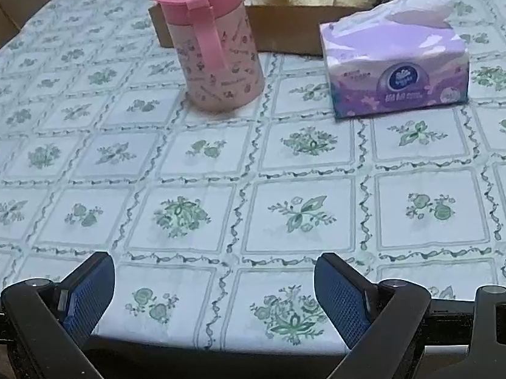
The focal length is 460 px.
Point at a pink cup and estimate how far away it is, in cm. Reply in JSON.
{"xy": [203, 10], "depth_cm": 41.8}
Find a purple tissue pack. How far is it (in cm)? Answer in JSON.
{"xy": [382, 67], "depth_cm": 38.2}
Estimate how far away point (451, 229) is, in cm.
29.4
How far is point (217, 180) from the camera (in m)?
0.406
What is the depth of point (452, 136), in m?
0.361
